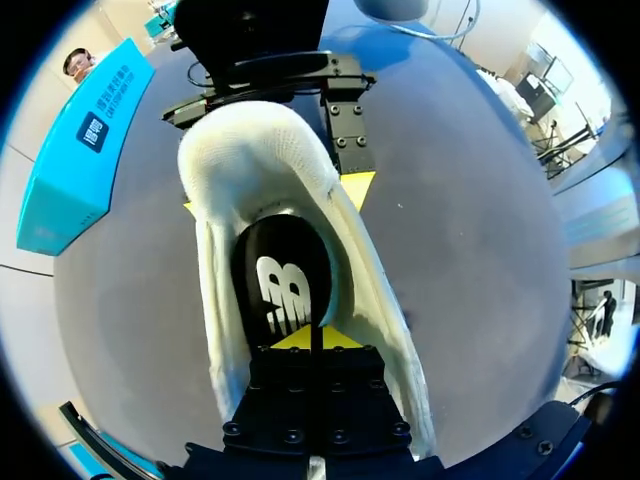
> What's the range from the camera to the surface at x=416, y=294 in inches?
6.1 inches
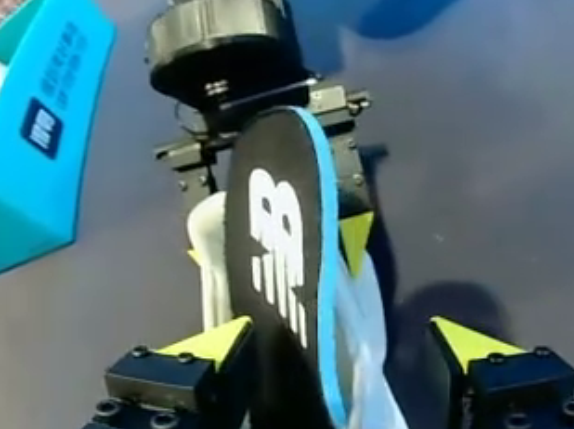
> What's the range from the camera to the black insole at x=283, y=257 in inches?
4.7 inches
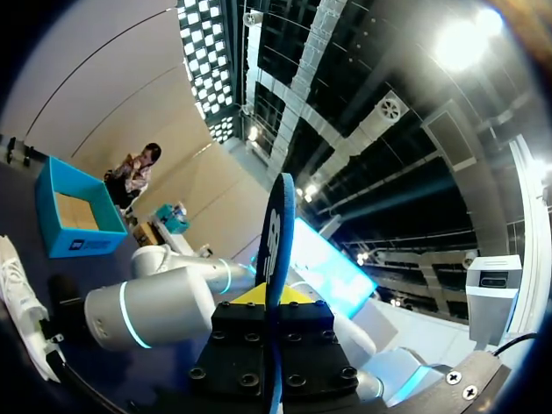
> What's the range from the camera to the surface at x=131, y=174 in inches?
54.1 inches
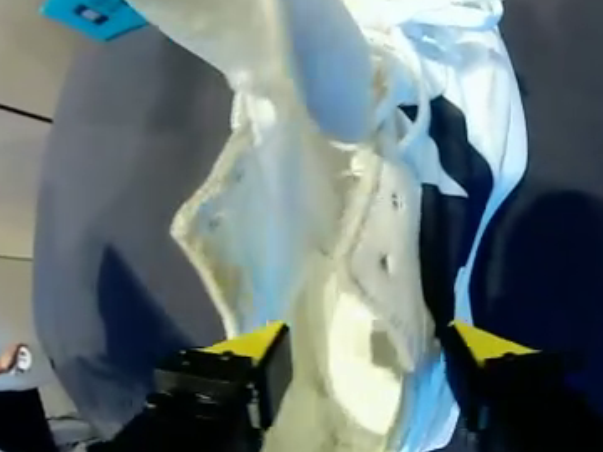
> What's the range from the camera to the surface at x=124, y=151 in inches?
14.6 inches
